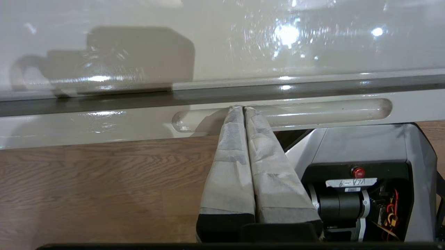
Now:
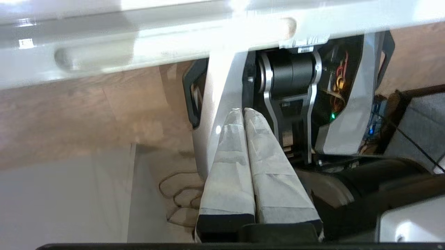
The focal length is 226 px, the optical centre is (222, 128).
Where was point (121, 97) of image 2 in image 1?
[174, 200]
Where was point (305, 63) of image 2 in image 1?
[352, 196]
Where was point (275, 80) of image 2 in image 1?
[321, 209]
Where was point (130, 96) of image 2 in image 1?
[182, 199]
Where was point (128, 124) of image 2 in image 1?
[174, 224]
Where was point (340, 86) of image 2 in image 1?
[392, 224]
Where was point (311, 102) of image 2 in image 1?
[361, 234]
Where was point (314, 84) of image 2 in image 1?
[363, 218]
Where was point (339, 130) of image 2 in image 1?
out of view
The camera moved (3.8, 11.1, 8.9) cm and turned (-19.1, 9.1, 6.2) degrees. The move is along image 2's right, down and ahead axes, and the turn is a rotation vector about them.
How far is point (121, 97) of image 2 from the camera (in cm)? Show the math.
Same point in image 1: (174, 200)
Lens distortion: small
With the camera's turn undone = (174, 200) rotated by (19.1, -9.1, -6.2) degrees = (142, 130)
Shift in y = 130 − 97 = 33 px
Pixels from centre = 130 − 128 = 2 px
Depth = (focal length × move down − pixels from centre × move ahead) / shift = (226 × 11.1 − 2 × 8.9) / 33 = (2508.6 − 17.8) / 33 = 2490.8 / 33 = 75.5 cm
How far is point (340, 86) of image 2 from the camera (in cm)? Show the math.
Same point in image 1: (392, 224)
Lens distortion: small
With the camera's turn undone = (392, 224) rotated by (19.1, -9.1, -6.2) degrees = (337, 125)
Shift in y = 125 − 86 = 39 px
Pixels from centre = 125 − 128 = -3 px
Depth = (focal length × move down − pixels from centre × move ahead) / shift = (226 × 11.1 − (-3) × 8.9) / 39 = (2508.6 − (-26.7)) / 39 = 2535.3 / 39 = 65.0 cm
